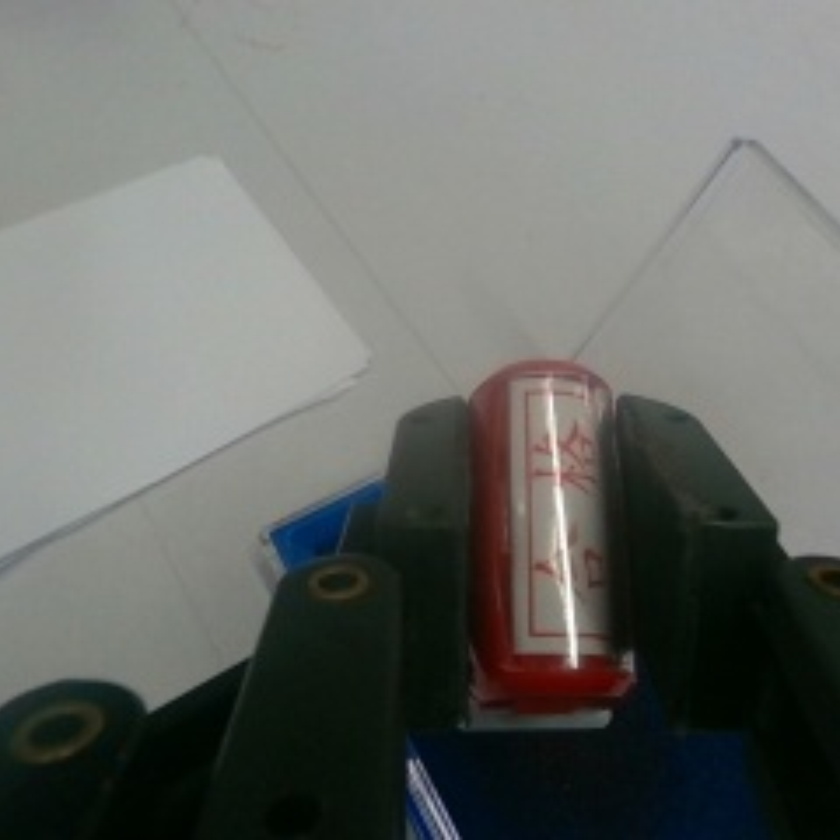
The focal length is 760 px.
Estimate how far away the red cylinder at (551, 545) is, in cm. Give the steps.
Physical size ≈ 4.2 cm
Edges: (549, 361), (553, 711)
Size in the image = √((553 - 549)² + (711 - 361)²) = 350 px
Depth = focal length × physical size / size in the image = 760 × 4.2 / 350 = 9.1 cm
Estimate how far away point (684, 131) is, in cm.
28.6
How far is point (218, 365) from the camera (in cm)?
22.1
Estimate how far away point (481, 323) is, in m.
0.236
